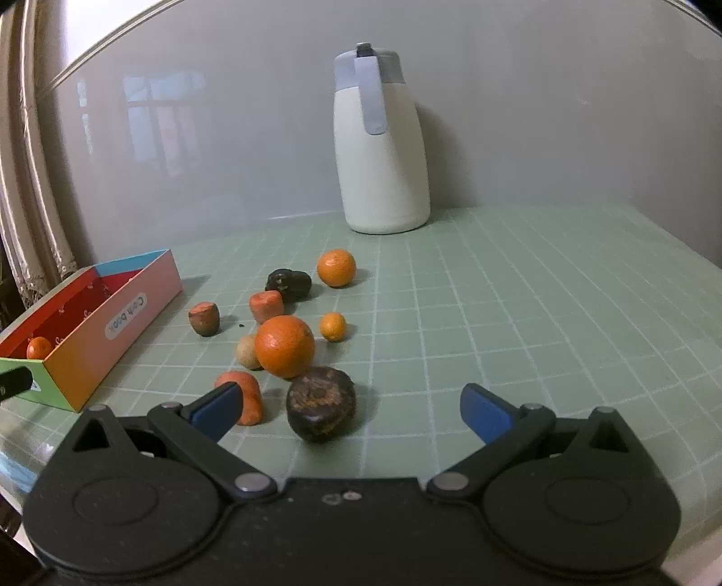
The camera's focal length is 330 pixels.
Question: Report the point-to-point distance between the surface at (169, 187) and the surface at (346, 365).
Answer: 579 mm

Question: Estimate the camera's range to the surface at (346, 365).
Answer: 230 mm

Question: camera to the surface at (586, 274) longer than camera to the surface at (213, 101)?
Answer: no

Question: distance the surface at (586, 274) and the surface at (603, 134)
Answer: 376 mm

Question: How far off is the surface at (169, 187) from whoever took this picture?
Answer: 578 mm

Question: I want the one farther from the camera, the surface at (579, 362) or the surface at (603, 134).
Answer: the surface at (603, 134)

